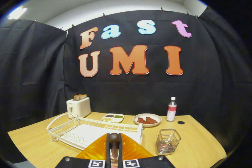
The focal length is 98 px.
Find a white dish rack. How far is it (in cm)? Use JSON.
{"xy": [86, 131], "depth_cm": 48.0}
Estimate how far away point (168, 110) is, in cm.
57.2
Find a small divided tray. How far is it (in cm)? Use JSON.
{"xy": [113, 118], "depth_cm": 69.5}
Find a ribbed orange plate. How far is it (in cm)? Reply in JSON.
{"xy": [96, 151], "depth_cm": 9.1}
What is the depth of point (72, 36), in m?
1.041
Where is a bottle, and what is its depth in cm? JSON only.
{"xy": [171, 109], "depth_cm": 54.1}
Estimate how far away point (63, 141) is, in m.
0.364
